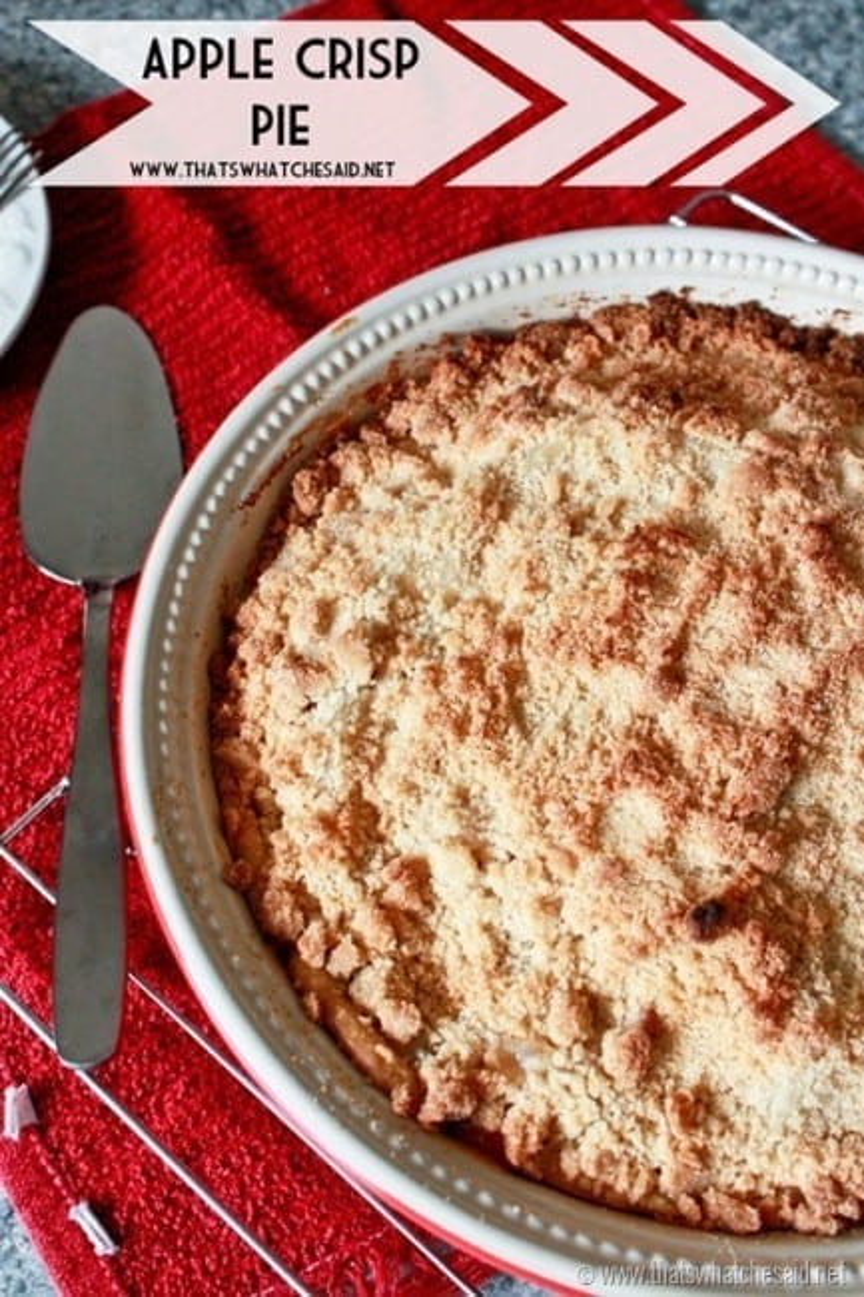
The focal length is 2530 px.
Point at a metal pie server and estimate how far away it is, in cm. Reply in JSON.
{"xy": [98, 547], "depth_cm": 78.6}
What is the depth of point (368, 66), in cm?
87.8
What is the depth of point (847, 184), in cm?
85.4
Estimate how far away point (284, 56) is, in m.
0.88
